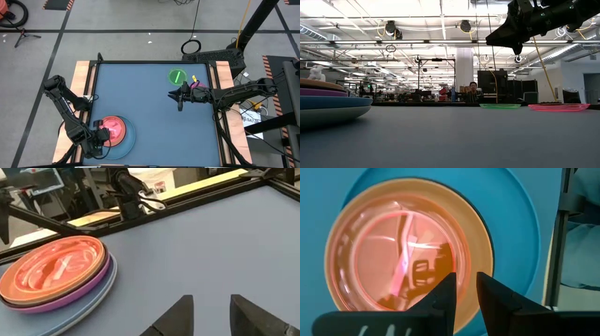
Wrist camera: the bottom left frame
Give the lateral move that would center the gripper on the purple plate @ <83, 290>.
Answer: Left 18 cm.
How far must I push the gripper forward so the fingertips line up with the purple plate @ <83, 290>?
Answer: 25 cm.
